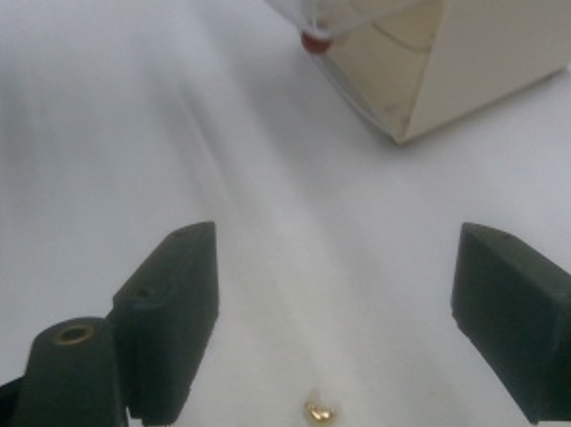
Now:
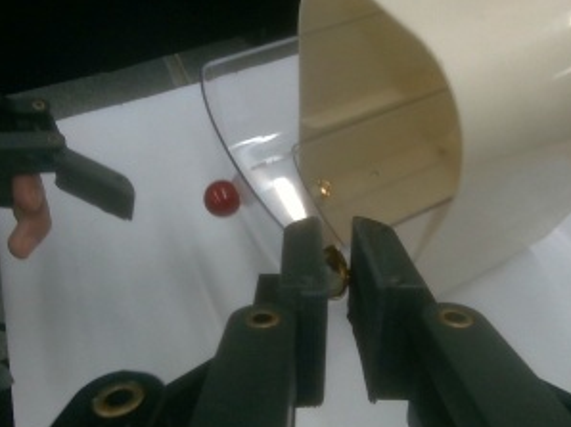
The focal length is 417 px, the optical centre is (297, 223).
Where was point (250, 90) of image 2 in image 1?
out of view
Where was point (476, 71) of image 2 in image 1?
out of view
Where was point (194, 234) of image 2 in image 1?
[180, 69]
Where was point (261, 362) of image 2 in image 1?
on the gripper
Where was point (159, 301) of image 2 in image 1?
[141, 134]
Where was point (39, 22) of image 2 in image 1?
out of view
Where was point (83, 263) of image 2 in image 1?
[52, 100]
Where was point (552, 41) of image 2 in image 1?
out of view
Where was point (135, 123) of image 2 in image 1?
out of view
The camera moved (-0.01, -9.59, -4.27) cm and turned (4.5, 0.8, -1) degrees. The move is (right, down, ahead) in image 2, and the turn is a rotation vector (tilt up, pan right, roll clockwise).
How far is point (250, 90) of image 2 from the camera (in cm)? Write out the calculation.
Same point in image 1: out of view, so can't triangulate
Depth ≈ 22.8 cm
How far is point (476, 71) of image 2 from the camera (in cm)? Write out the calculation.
Same point in image 1: out of view, so can't triangulate
Depth ≈ 13.7 cm
